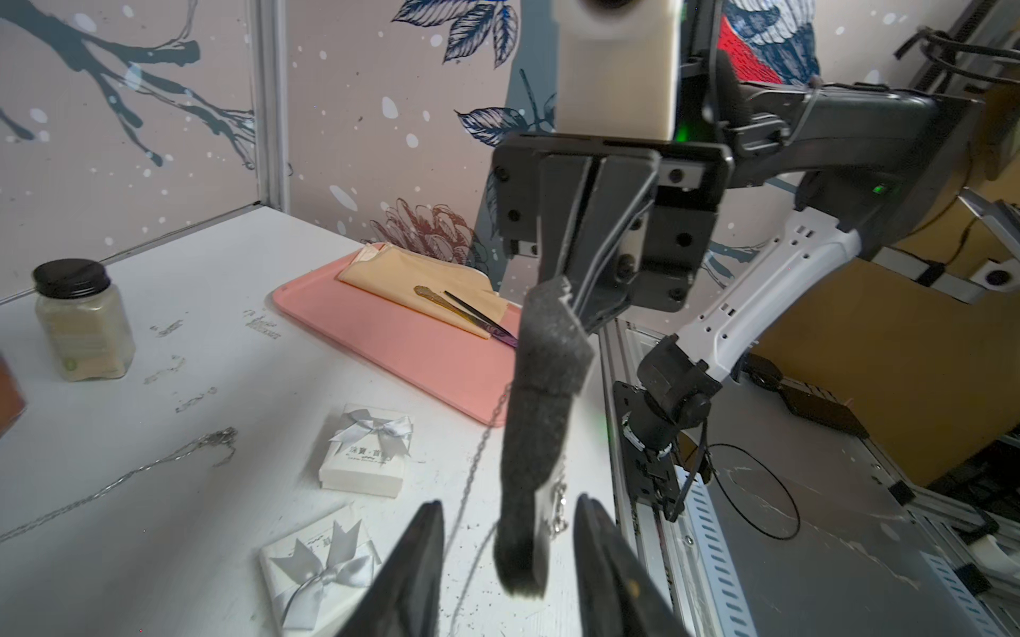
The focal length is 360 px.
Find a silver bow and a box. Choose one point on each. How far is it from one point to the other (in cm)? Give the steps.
Silver bow: pixel (348, 569), depth ≈ 27.7 cm
Box: pixel (363, 467), depth ≈ 32.9 cm
Gap in the image plane ≈ 5.3 cm
Depth gap = 32.9 - 27.7 = 5.2 cm
Distance = √(gap in the image plane² + depth gap²) = √(5.3² + 5.2²) = 7.4 cm
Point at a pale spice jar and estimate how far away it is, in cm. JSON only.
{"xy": [86, 354], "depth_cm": 33.2}
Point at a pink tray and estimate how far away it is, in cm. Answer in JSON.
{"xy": [458, 366], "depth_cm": 52.1}
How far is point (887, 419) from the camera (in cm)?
82.9
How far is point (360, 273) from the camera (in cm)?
60.5
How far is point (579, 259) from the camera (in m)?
0.121
